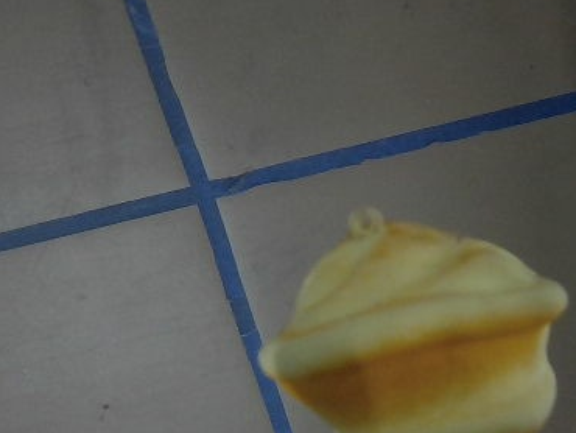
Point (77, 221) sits 39.3 cm from the camera.
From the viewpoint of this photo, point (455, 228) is 37.6 cm away.
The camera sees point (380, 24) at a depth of 34.4 cm.
